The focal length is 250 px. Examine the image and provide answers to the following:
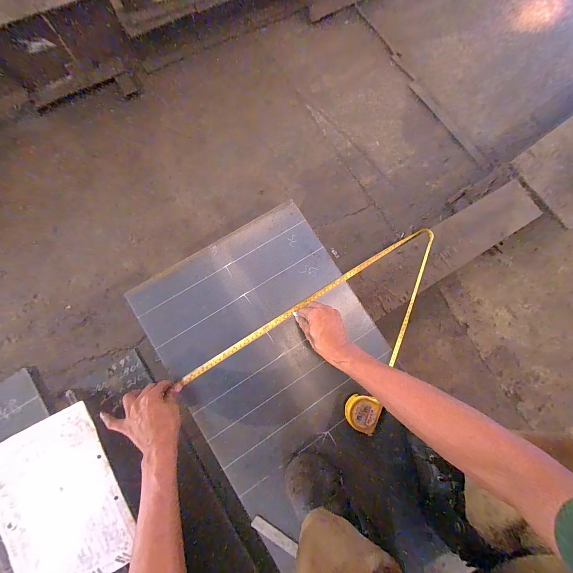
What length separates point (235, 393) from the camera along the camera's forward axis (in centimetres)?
51.9

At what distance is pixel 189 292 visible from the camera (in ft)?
1.75

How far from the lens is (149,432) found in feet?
1.33

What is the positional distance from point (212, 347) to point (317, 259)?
11.54 inches

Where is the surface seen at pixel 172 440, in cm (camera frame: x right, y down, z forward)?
(-18.5, 25.1, 41.2)

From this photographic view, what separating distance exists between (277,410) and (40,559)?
1.529ft

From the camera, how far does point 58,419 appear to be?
45.8 centimetres

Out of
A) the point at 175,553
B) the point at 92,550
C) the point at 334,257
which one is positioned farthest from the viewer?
the point at 334,257

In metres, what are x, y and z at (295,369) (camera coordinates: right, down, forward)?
(0.019, 0.175, 0.533)

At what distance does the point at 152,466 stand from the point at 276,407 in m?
0.23

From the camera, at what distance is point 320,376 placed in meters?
0.54

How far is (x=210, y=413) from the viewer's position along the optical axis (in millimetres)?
499

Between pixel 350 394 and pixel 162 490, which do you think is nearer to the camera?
pixel 162 490

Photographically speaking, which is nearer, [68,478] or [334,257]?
[68,478]

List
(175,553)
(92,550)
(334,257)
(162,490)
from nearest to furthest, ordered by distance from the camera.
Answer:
(175,553)
(162,490)
(92,550)
(334,257)

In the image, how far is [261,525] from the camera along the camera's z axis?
478 mm

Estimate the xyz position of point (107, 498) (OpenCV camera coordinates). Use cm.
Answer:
(-32.0, 37.8, 45.1)

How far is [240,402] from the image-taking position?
519 mm

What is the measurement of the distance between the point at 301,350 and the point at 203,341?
205mm

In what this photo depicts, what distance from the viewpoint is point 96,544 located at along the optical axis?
44.0 cm

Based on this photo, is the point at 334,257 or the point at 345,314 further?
the point at 334,257

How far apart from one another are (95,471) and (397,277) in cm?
100.6

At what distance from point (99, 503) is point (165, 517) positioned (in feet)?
0.69
